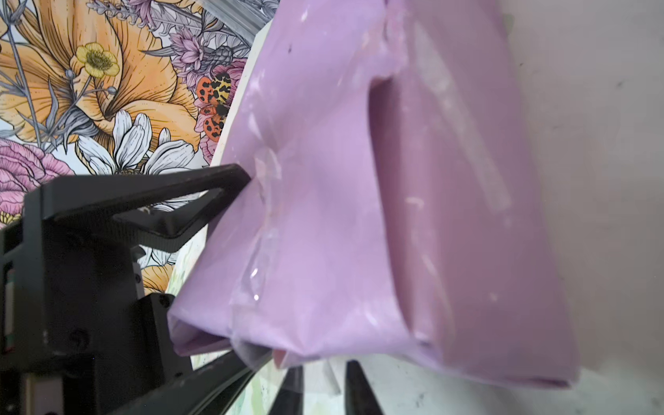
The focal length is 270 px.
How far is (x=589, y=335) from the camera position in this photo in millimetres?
79

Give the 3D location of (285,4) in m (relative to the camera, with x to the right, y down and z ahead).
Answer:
(-0.028, -0.109, 0.160)

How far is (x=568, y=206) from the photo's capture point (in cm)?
9.3

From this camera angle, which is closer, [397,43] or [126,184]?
[397,43]

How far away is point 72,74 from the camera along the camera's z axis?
520mm

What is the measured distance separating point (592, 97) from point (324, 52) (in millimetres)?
95

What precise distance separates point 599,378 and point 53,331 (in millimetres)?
175

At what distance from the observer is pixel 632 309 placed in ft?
0.246

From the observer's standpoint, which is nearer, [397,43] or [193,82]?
[397,43]

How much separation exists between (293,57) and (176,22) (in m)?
0.658

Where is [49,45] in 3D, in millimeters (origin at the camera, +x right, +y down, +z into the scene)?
(-530, -284, 498)

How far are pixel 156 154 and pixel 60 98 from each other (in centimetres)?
17.9

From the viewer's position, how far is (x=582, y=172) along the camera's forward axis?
93 millimetres

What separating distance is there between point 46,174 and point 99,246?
2.040ft

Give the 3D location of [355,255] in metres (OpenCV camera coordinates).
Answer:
(0.004, 0.008, 0.047)

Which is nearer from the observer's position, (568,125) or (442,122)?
(442,122)

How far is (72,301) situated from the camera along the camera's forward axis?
0.321ft

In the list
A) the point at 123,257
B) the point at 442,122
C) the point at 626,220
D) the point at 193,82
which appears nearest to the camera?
the point at 442,122

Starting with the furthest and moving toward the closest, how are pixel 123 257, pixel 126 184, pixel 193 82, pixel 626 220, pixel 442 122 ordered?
pixel 193 82 → pixel 123 257 → pixel 126 184 → pixel 626 220 → pixel 442 122

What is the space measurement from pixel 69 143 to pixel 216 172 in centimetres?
64.4

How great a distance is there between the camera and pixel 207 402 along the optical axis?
0.085 metres

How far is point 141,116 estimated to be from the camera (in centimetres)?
59.0

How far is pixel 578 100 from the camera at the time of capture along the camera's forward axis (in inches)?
3.98
